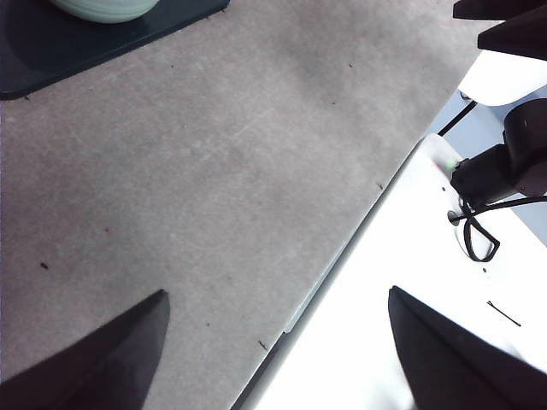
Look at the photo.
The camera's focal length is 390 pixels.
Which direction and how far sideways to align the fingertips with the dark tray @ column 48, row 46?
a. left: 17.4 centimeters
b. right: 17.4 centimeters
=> a. left: 17.4 centimeters
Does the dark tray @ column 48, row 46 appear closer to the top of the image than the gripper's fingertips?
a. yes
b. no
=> a. yes
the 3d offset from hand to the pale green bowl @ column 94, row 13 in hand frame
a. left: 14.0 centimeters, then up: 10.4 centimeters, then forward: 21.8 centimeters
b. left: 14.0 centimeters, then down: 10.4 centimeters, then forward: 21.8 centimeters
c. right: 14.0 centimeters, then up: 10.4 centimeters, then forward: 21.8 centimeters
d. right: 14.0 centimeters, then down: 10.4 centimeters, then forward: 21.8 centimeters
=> a. left: 14.0 centimeters, then up: 10.4 centimeters, then forward: 21.8 centimeters
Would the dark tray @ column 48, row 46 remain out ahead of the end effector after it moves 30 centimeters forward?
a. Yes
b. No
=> b. No
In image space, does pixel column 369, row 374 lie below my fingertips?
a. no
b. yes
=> b. yes
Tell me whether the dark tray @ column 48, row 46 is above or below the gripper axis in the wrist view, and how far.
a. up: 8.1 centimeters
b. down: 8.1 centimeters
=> a. up: 8.1 centimeters
